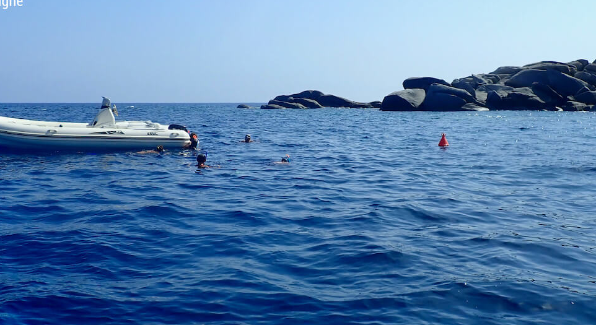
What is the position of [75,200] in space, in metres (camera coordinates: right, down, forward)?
(-5.19, 0.90, 11.28)

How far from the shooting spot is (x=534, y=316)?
5.30m

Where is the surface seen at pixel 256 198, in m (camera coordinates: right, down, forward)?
(-0.99, 0.86, 11.65)

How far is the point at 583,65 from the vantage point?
225 ft

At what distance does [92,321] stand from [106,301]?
0.51 metres

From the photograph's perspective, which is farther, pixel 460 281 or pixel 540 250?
pixel 540 250

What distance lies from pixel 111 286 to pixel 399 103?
210 ft

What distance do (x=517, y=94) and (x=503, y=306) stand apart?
194 feet

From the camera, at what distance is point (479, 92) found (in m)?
66.2

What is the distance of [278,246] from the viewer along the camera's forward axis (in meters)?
7.84

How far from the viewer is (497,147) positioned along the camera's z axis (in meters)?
22.6

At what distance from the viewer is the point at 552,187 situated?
497 inches

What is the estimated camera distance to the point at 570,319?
17.1ft

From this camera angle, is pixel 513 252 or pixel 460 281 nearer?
pixel 460 281

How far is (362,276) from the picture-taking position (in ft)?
21.1

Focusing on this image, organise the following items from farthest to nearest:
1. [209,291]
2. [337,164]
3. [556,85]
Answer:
[556,85] > [337,164] > [209,291]

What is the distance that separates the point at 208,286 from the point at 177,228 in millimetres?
3046

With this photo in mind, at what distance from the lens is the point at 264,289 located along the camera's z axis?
599 cm

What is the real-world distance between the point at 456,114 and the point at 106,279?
54.7 m

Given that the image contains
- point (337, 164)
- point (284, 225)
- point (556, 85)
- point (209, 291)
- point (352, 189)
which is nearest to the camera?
point (209, 291)

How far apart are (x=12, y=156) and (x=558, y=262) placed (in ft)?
61.8

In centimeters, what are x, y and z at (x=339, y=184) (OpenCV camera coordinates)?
(115, 62, 1357)

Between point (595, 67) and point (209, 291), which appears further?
point (595, 67)
